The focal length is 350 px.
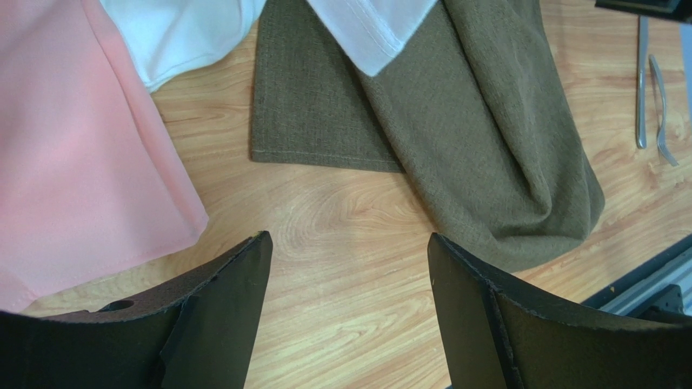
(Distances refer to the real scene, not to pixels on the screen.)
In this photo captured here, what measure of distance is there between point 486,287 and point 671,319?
1.773ft

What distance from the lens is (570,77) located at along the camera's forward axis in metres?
0.413

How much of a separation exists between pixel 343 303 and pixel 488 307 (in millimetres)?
190

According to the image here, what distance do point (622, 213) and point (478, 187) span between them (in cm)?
27.1

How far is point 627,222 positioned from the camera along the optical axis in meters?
0.466

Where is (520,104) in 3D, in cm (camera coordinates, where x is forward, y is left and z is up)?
(33.3, -16.2, 9.0)

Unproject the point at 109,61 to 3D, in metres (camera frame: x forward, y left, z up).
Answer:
(0.171, 0.119, 0.067)

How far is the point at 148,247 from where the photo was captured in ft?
0.594

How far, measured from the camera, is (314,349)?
25.1 centimetres

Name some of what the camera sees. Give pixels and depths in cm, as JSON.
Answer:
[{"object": "utensils", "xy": [641, 94], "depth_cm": 48.4}, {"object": "napkin", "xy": [479, 138], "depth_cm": 33.5}]

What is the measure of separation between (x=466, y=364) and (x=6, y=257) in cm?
20.1

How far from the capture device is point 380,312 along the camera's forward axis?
27.8 centimetres

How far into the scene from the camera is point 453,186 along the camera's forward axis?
316 millimetres

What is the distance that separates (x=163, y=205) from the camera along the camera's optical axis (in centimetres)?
18.0

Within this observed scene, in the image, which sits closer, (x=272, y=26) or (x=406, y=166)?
(x=272, y=26)

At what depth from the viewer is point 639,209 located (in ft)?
1.579

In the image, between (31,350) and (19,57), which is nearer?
(31,350)

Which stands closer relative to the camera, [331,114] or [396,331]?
[331,114]
